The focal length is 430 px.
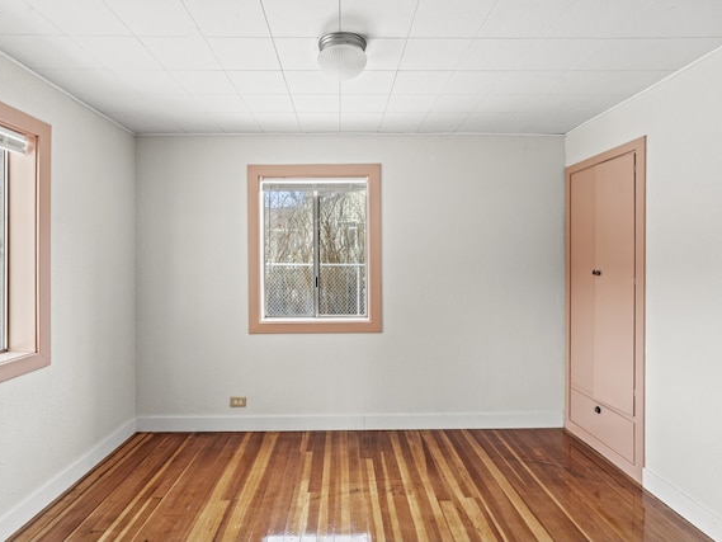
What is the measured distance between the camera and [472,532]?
89.6 inches

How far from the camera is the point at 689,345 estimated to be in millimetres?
2445

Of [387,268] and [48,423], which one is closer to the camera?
[48,423]

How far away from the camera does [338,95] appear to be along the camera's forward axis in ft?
9.17

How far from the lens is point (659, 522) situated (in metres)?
2.41

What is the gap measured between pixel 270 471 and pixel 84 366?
1.45 metres

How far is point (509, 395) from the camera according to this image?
3716mm

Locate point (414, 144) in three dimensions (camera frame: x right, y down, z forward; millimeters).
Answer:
(447, -1073, 3670)

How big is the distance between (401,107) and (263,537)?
9.06ft

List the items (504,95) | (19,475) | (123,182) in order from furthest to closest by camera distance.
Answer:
(123,182)
(504,95)
(19,475)

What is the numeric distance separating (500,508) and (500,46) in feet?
8.21

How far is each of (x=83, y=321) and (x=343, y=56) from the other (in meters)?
2.40

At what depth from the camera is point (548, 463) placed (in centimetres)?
307

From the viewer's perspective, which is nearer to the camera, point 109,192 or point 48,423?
point 48,423

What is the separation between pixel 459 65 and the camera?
239 cm

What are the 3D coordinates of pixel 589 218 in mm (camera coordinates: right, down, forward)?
(1738, -397, 3357)

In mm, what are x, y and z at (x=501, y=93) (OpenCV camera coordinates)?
(899, -1137, 2799)

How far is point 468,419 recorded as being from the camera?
3.69 m

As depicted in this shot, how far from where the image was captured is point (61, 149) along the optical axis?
2.63 meters

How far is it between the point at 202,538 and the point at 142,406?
174 centimetres

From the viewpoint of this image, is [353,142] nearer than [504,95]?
No

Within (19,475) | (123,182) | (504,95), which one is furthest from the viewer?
(123,182)

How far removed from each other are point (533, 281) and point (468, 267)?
0.56 m
